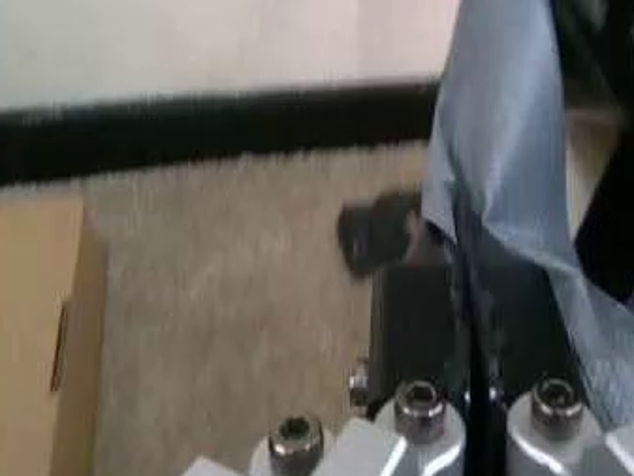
is point (x=31, y=315) closer than 0.54 m to the camera
Answer in JSON.
Answer: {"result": true}
is point (x=234, y=179) closer than 0.3 m to the camera
Answer in JSON.
Answer: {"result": false}
is point (x=134, y=435) closer than 0.96 m to the camera
Answer in JSON.
Answer: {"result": true}
is point (x=209, y=151) closer than 1 m to the camera
Answer in JSON.
Answer: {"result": true}
